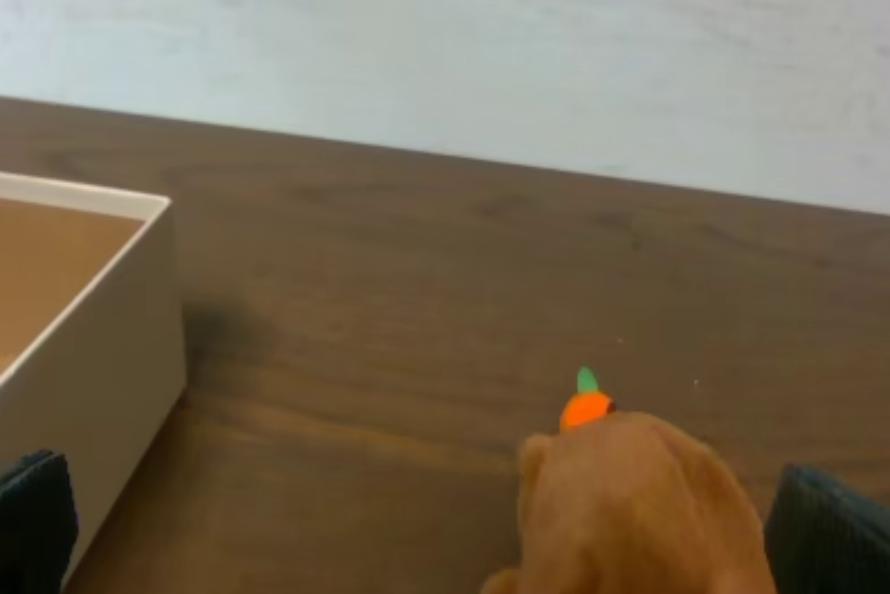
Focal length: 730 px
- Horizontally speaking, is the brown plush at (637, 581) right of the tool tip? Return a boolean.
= true
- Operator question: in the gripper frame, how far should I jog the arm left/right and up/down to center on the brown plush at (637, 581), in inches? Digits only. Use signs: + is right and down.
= (2.2, 3.1)
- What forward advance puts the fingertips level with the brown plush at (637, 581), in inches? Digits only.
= 2.3
